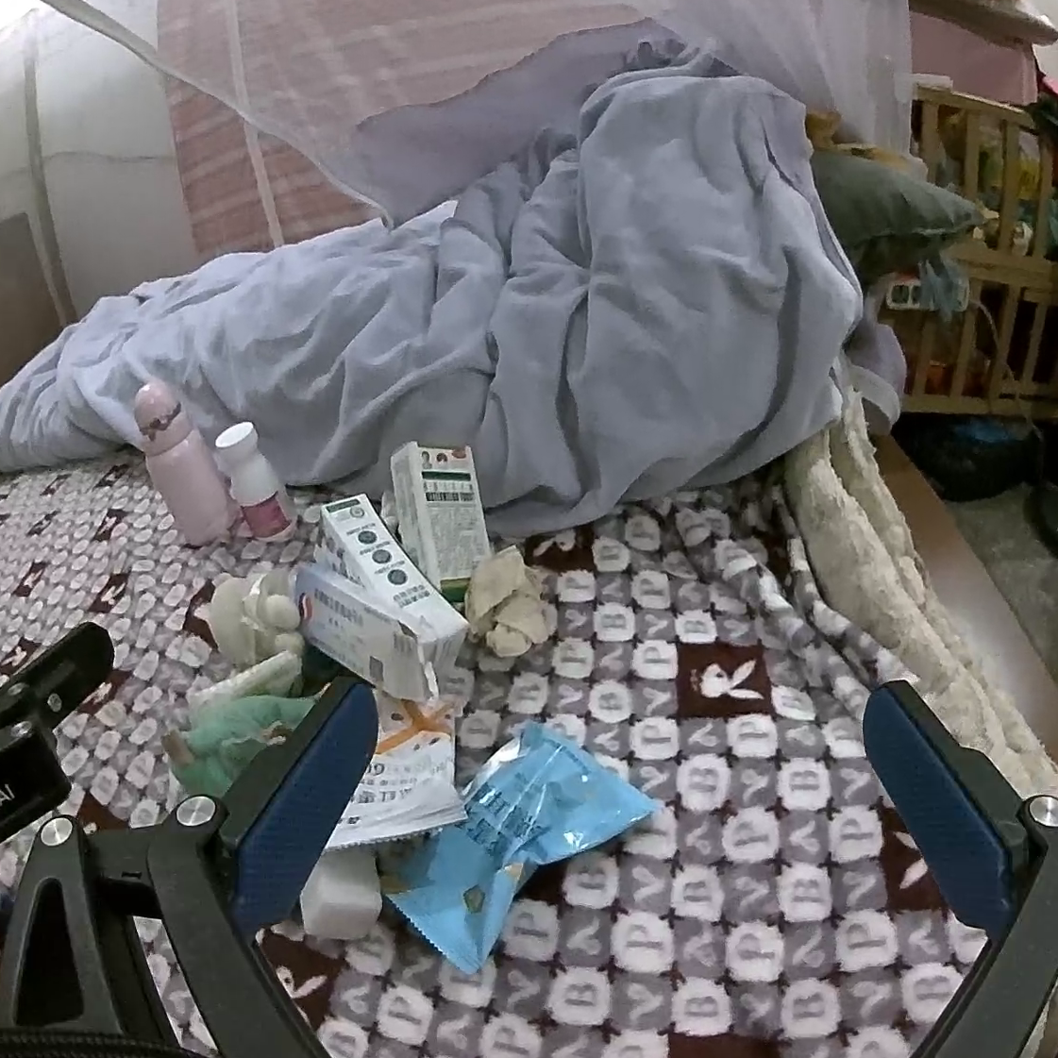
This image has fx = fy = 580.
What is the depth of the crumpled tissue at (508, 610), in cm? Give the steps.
True size ≈ 5.9 cm
Edges: (484, 562), (528, 650)
Apparent size = √((528 - 484)² + (650 - 562)²) = 98 px
Distance from the camera = focal length · true size / apparent size = 580 · 5.9 / 98 = 34.9 cm
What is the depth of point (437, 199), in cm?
47.8
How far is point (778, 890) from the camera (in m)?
0.205
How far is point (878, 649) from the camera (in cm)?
27.2
